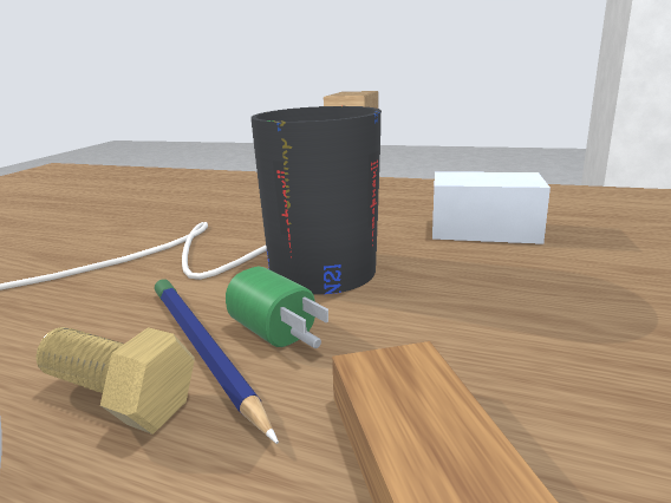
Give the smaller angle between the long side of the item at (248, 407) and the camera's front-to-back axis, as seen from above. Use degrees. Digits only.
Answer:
33
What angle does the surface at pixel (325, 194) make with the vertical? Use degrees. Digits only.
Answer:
2
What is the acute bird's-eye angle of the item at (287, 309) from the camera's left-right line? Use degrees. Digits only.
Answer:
46
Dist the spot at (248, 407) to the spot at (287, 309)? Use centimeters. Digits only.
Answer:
4.8
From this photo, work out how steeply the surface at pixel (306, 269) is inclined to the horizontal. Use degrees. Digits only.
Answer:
88
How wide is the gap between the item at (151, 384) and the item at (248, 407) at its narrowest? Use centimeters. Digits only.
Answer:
1.0
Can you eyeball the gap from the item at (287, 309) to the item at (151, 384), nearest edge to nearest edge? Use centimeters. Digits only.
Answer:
3.4
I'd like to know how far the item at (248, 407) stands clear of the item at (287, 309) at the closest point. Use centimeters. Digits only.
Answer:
1.3
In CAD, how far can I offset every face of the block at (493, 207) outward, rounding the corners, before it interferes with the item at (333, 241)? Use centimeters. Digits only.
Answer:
5.5
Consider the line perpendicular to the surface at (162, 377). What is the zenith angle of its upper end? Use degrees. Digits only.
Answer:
90
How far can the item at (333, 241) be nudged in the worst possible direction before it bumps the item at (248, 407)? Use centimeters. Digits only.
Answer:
5.4
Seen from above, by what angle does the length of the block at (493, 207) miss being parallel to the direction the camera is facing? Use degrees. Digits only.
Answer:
78
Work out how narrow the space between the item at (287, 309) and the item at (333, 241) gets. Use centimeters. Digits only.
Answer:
1.9
